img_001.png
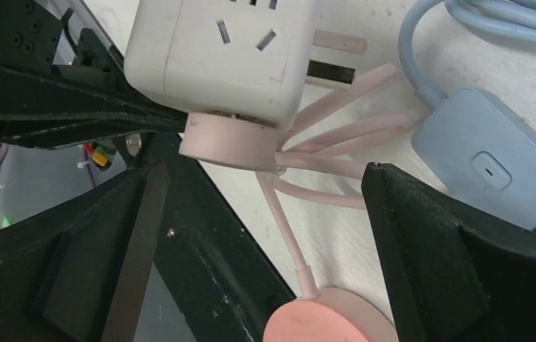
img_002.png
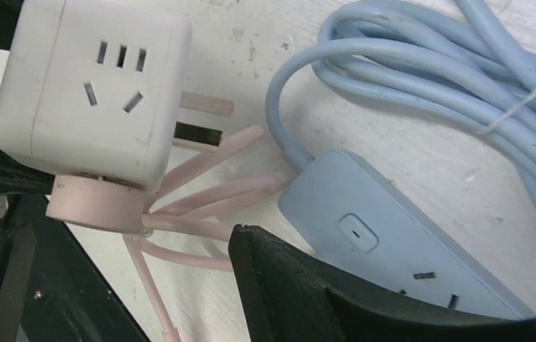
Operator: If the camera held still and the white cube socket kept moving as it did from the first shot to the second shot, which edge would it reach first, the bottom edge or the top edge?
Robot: the bottom edge
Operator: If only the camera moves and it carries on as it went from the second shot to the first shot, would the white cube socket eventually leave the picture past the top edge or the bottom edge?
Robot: the top edge
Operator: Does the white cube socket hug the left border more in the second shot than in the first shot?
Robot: yes
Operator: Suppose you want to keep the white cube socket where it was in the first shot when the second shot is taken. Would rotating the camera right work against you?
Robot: yes
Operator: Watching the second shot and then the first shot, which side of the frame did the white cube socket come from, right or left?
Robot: left
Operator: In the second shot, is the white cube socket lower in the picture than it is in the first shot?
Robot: yes
